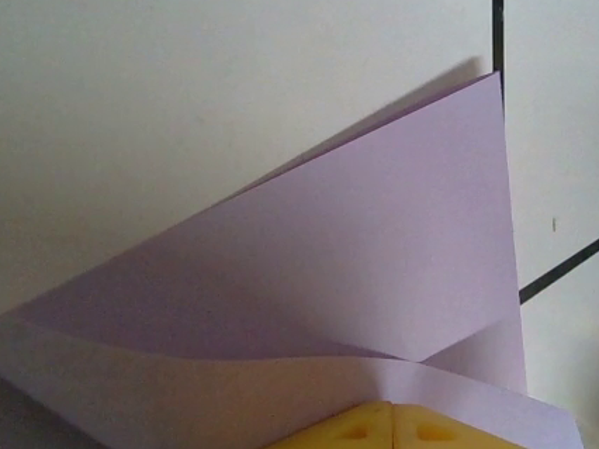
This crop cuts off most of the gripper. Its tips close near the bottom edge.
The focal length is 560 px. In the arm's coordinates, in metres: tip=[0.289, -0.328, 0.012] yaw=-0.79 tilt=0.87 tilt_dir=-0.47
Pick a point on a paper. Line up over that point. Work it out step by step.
Paper: pixel (353, 241)
Where the gripper would land: (372, 425)
Error right in the image ≈ -0.004 m
Error up in the image ≈ 0.034 m
Image right, in the arm's axes = (cos(yaw), sin(yaw)) = (cos(-0.79), sin(-0.79)) = (0.704, -0.710)
Image up, in the arm's axes = (-sin(yaw), cos(yaw)) = (0.710, 0.704)
Move = error right · image right + error up · image up = -0.004 · (0.704, -0.710) + 0.034 · (0.710, 0.704) = (0.021, 0.027) m
Goal = tip + move = (0.289, -0.328) + (0.021, 0.027) = (0.310, -0.301) m
Distance to move = √(0.021² + 0.027²) = 0.034 m
Lined up before moving (within 0.02 m)? 0.034 ≥ 0.02, so no
